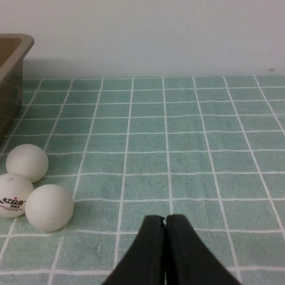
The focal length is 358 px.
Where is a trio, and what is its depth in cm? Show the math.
Pixel: (10, 196)
Opposite edges: (6, 173), (72, 214)
Span in the image = √((72 − 6)² + (214 − 173)²) = 78 px
Real span ≈ 7.2 cm
Depth = focal length × real span / span in the image = 358 × 7.2 / 78 = 33.0 cm
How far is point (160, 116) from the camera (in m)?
0.465
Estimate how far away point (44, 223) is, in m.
0.299
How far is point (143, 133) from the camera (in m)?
0.435
